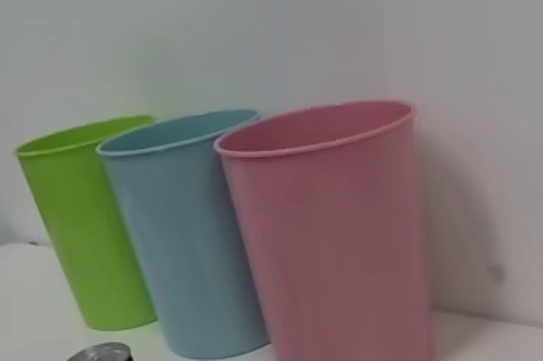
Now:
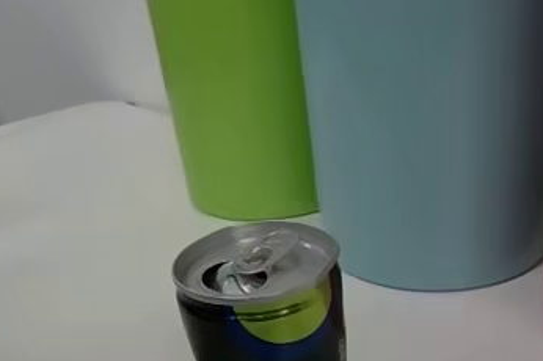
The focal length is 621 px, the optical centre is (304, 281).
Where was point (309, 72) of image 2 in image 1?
[134, 248]
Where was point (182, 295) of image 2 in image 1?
out of view
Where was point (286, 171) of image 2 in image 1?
[139, 296]
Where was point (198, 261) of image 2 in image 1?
out of view
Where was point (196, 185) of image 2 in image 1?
[84, 311]
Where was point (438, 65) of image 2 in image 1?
[193, 244]
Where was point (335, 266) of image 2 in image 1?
[129, 358]
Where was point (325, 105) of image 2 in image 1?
[145, 266]
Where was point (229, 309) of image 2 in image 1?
out of view
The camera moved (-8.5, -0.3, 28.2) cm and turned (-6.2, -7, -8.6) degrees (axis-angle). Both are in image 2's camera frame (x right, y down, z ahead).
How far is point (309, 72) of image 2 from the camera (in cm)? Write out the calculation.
Same point in image 1: (134, 248)
Lens distortion: small
Without the rotation = (134, 248) rotated by (6.2, 7, 8.6) degrees = (223, 163)
Shift in y = 163 - 72 = 91 px
Pixels from centre = 163 - 281 = -118 px
Depth = (focal length · move down - pixels from centre · move ahead) / shift = (621 · (-0.3) - (-118) · 28.2) / 91 = (-186.3 - (-3327.6)) / 91 = 3141.3 / 91 = 34.5 cm
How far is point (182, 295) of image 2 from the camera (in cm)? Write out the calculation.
Same point in image 1: out of view, so can't triangulate
Depth by eye ≈ 18.1 cm
